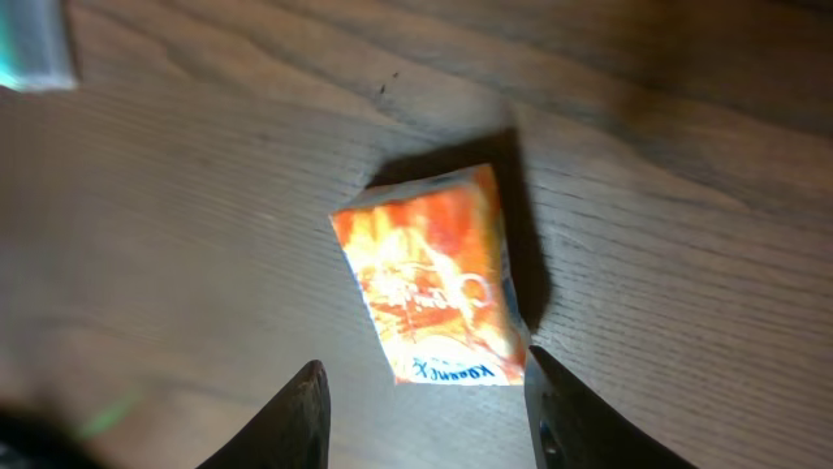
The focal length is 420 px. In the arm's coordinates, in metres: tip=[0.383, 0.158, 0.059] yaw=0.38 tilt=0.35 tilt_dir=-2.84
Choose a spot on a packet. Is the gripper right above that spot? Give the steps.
Packet: pixel (418, 227)
Going straight down, the gripper lands at: (459, 296)
Gap right in the image: about -0.013 m
Gap up in the image: about 0.021 m
Image right, in the arm's axes = (cos(yaw), sin(yaw)) = (cos(0.38), sin(0.38)) = (0.929, 0.371)
Image up, in the arm's axes = (-sin(yaw), cos(yaw)) = (-0.371, 0.929)
Move = gap right * image right + gap up * image up = -0.013 * (0.929, 0.371) + 0.021 * (-0.371, 0.929) = (-0.020, 0.015) m
New position = tip + move = (0.383, 0.158) + (-0.020, 0.015) = (0.363, 0.173) m
Length of the move = sqrt((-0.020)^2 + 0.015^2) = 0.025 m
Lined up (within 0.02 m)? 0.025 >= 0.02, so no
